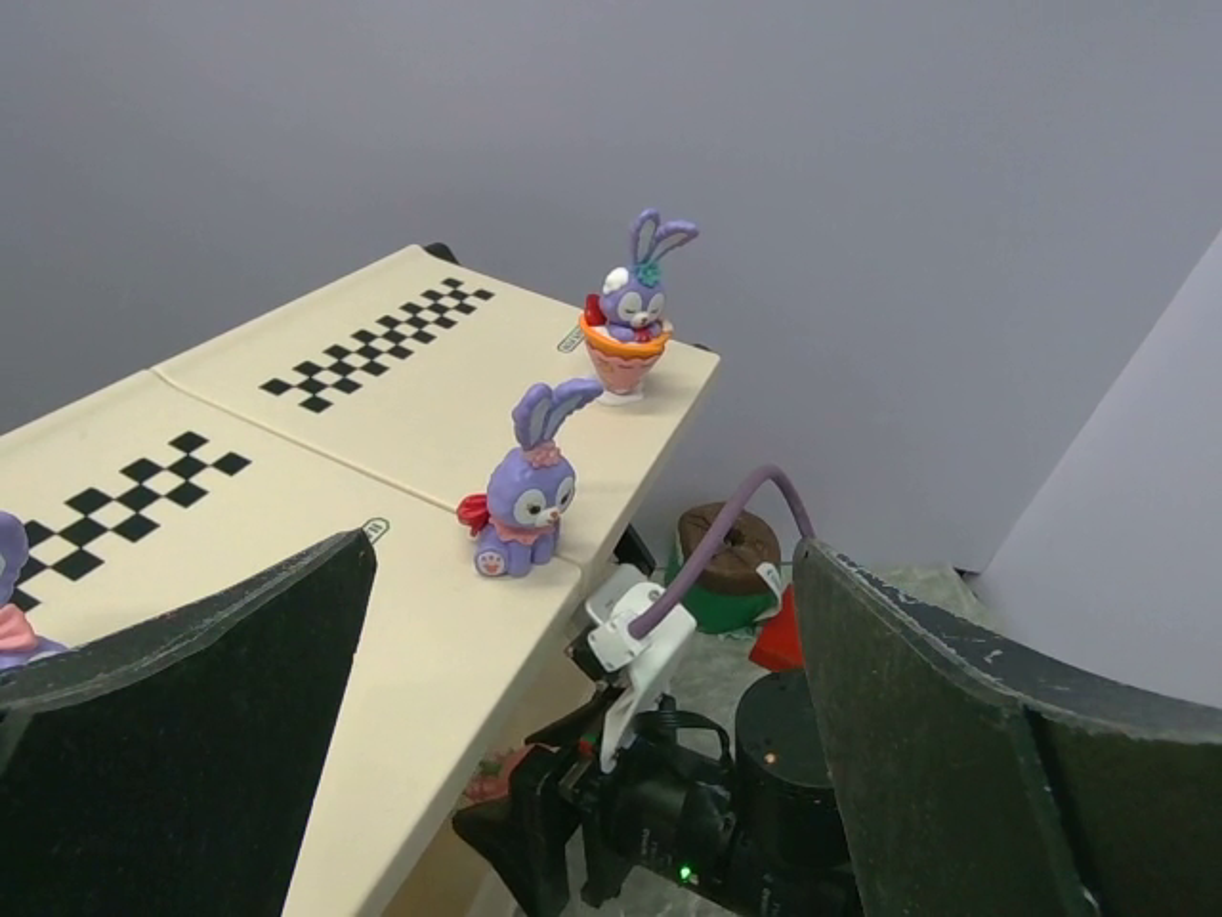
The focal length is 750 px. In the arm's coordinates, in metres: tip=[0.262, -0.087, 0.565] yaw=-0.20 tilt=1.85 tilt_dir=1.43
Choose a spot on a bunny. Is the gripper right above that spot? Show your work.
Bunny: pixel (526, 501)
Going straight down, the gripper lands at: (500, 860)
Gap right in the picture ~ -0.010 m, ignoring height (the point only appears right of the landing spot because of the viewpoint)
Gap up in the picture ~ 0.110 m
Picture right, in the arm's axes = (cos(yaw), sin(yaw)) = (cos(-0.20), sin(-0.20)) = (0.980, -0.199)
Picture up, in the arm's axes = (-sin(yaw), cos(yaw)) = (0.199, 0.980)
Move = gap right * picture right + gap up * picture up = -0.010 * (0.980, -0.199) + 0.110 * (0.199, 0.980) = (0.012, 0.110) m
New position = tip + move = (0.262, -0.087) + (0.012, 0.110) = (0.274, 0.023) m
Distance to move = sqrt(0.012**2 + 0.110**2) = 0.111 m
Lined up (within 0.02 m)? 0.111 >= 0.02, so no
